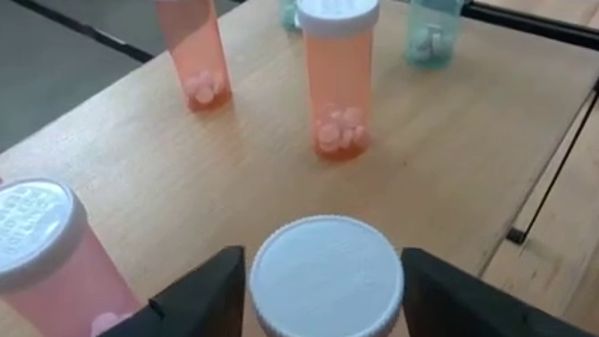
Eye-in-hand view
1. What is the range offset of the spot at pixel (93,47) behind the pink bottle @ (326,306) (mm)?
Around 2137 mm.
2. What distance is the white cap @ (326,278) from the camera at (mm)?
Around 80 mm.
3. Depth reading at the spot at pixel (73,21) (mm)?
Around 2411 mm.
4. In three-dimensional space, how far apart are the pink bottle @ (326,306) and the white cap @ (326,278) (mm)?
Around 5 mm.
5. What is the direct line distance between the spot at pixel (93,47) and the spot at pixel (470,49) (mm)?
Around 2326 mm.
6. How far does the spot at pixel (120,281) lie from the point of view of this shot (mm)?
Around 119 mm.
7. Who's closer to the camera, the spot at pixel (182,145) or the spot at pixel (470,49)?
The spot at pixel (182,145).
